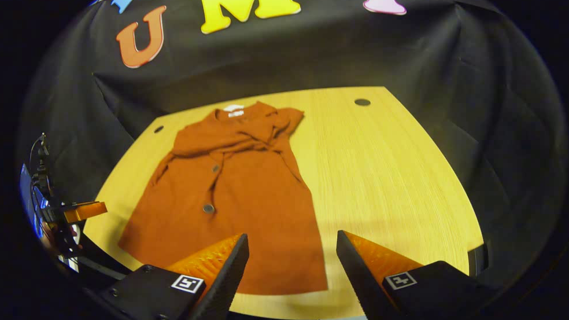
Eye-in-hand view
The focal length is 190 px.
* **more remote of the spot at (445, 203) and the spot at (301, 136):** the spot at (301, 136)
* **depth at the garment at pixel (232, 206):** 33.9 centimeters
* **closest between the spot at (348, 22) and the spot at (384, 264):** the spot at (384, 264)
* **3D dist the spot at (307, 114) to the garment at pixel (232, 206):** 37.9 centimeters
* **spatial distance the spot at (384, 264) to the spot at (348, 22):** 71.7 centimeters
